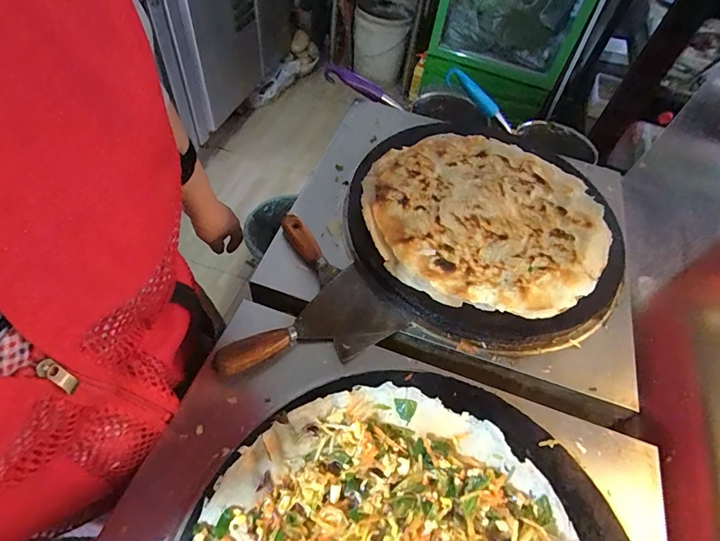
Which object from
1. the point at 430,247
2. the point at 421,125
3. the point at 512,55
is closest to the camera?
the point at 430,247

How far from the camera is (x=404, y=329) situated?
0.506 m

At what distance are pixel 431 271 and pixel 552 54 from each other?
5.371 ft

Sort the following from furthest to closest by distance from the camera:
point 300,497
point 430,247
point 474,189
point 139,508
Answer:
1. point 474,189
2. point 430,247
3. point 139,508
4. point 300,497

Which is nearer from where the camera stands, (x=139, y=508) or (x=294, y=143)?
(x=139, y=508)

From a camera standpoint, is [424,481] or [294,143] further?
[294,143]

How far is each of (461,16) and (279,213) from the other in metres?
1.135

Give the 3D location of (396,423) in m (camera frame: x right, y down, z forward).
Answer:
(0.035, 0.148, 0.403)

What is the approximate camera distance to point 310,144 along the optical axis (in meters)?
1.942

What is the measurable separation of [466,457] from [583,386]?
0.195 metres

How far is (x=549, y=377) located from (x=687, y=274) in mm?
303

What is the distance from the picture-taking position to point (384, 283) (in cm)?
53.4

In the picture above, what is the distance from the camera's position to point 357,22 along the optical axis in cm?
201.1

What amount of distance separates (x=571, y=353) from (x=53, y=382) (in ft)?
1.701

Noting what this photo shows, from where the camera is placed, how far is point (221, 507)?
1.139ft

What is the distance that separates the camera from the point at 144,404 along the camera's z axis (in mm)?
370

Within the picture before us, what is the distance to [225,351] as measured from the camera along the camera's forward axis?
434 mm

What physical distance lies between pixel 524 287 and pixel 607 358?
13.5 centimetres

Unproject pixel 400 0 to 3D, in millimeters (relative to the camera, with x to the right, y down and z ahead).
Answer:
(186, -1242, 1923)

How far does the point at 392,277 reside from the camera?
524mm

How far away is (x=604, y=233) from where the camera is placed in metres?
0.574

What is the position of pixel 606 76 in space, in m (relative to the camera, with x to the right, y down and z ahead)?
(0.913, -0.719, 1.545)

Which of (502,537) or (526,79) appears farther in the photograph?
(526,79)
